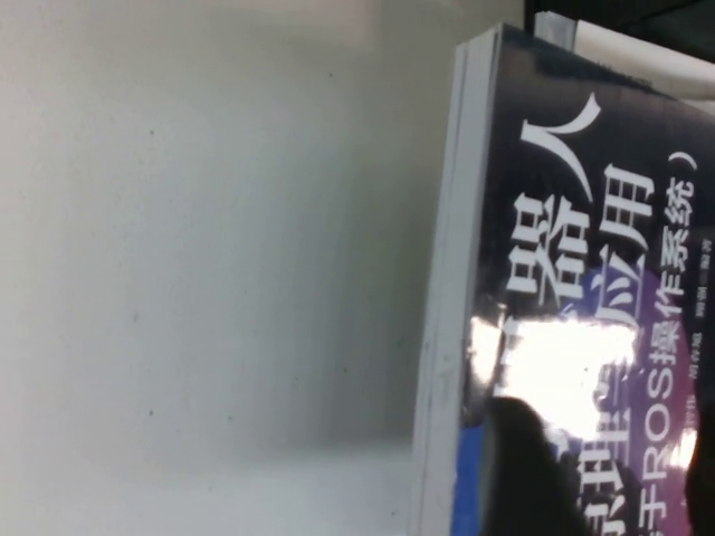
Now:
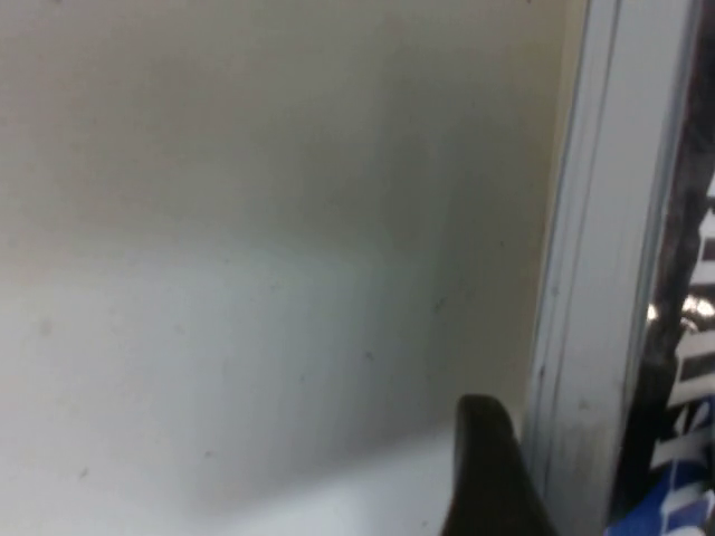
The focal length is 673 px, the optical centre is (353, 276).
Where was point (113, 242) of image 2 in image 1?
[156, 276]
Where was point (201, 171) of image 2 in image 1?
[213, 237]
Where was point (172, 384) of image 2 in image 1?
[186, 369]
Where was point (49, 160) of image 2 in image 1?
[124, 225]
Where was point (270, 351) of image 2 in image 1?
[253, 357]
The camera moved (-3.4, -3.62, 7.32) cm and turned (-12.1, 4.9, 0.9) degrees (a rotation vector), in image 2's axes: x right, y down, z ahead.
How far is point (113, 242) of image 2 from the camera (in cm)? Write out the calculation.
In image 1: (156, 276)
Lens distortion: small
Without the rotation = (156, 276) rotated by (12.1, -4.9, -0.9) degrees = (85, 133)
Parallax in y = 133 − 242 = -109 px
Pixels from centre = 133 − 276 = -143 px
Depth = (focal length × move down − pixels from centre × move ahead) ÷ parallax = (673 × (-3.62) − (-143) × 7.32) ÷ (-109) = (-2436.26 − (-1046.76)) ÷ (-109) = -1389.5 ÷ (-109) = 12.7 cm
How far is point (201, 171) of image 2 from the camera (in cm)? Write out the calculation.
In image 1: (213, 237)
Lens distortion: small
Without the rotation = (213, 237) rotated by (12.1, -4.9, -0.9) degrees = (144, 91)
Parallax in y = 91 − 171 = -80 px
Pixels from centre = 91 − 276 = -185 px
Depth = (focal length × move down − pixels from centre × move ahead) ÷ parallax = (673 × (-3.62) − (-185) × 7.32) ÷ (-80) = (-2436.26 − (-1354.2)) ÷ (-80) = -1082.06 ÷ (-80) = 13.5 cm
